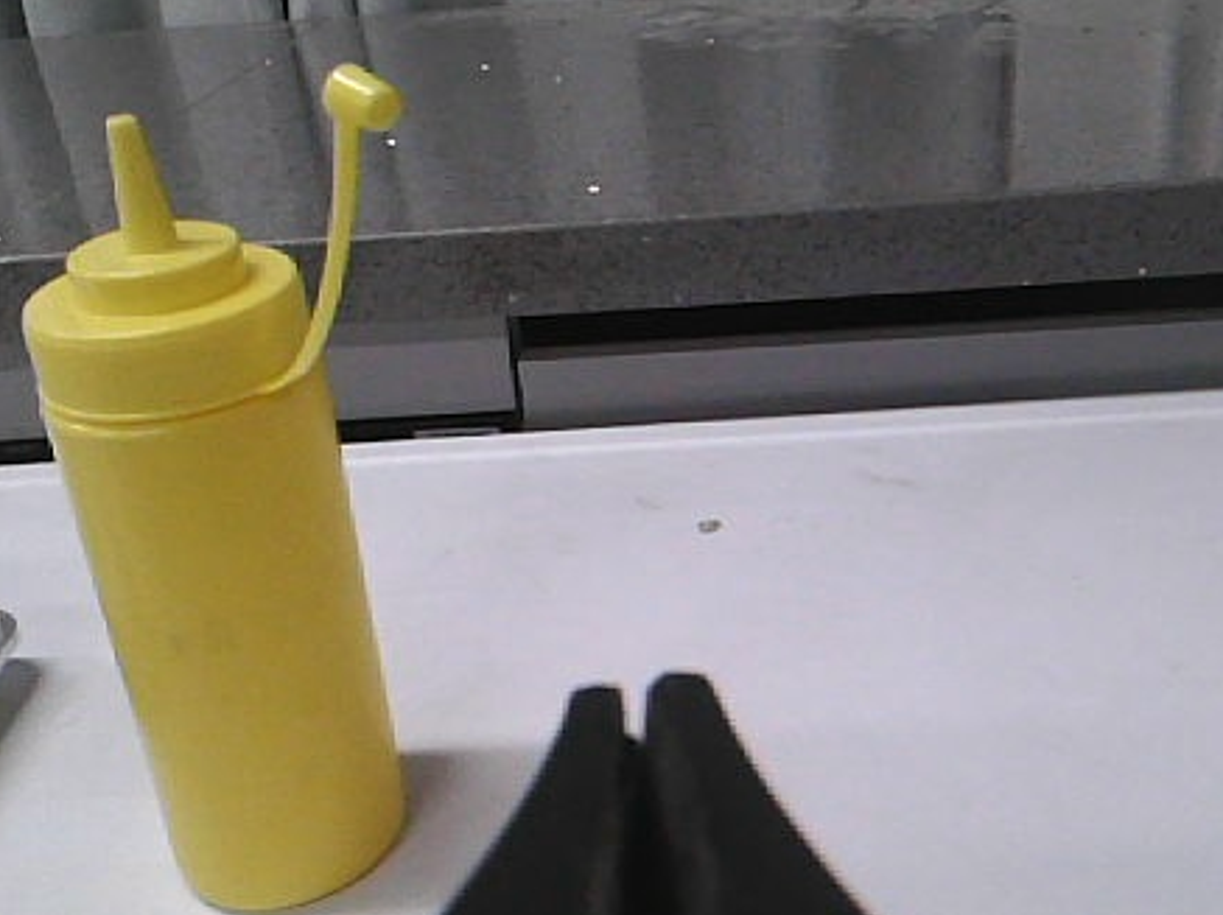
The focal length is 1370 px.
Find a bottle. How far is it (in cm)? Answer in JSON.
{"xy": [228, 583], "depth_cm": 31.9}
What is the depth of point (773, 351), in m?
0.60
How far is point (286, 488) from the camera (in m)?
0.32
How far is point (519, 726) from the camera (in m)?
0.43
